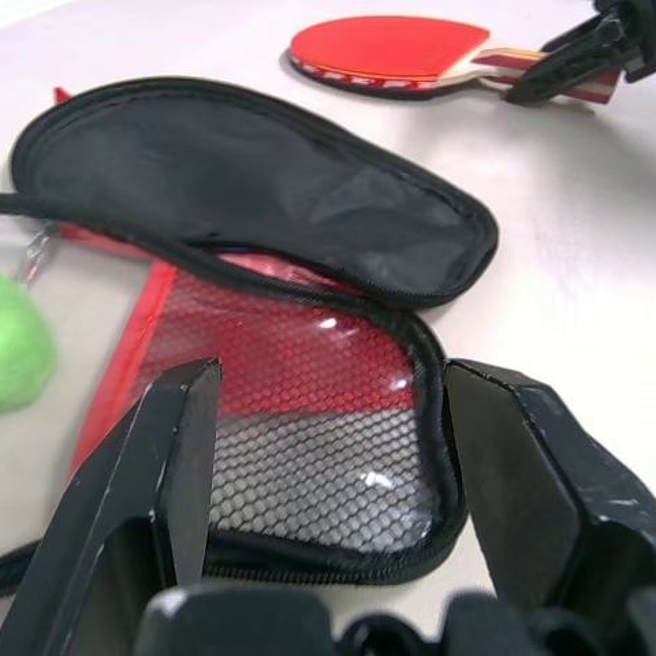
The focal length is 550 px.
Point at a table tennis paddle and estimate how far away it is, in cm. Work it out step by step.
Location: (406, 58)
Edge pixels: (289, 58), (541, 58)
Size in the image = 541 - 289 = 252 px
True size ≈ 17.6 cm
Distance = focal length × true size / size in the image = 550 × 17.6 / 252 = 38.4 cm
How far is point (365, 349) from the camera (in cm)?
20.4
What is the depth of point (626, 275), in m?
0.245
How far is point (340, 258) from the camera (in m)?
0.219
